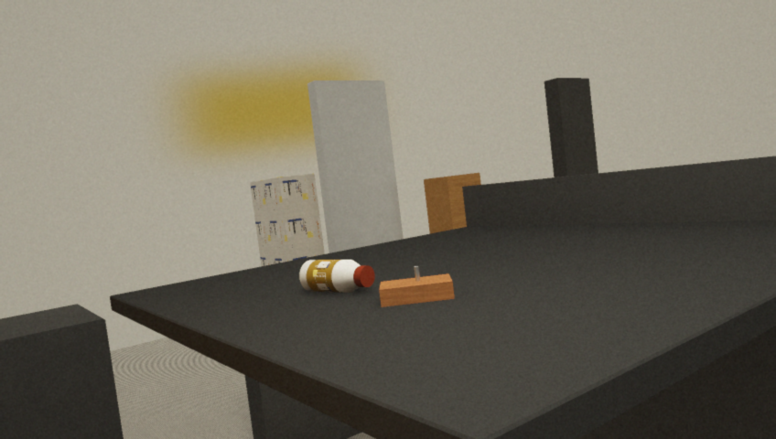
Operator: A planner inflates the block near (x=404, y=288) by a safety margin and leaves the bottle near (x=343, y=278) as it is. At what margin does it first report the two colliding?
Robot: 46 millimeters
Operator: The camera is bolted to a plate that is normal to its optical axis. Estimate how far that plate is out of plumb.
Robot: 3°
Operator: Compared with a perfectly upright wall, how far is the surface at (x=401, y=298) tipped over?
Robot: 0°
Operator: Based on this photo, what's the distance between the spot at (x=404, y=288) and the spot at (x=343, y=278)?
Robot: 135 millimeters
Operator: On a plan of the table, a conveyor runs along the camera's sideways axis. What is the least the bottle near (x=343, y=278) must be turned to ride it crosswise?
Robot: 49°
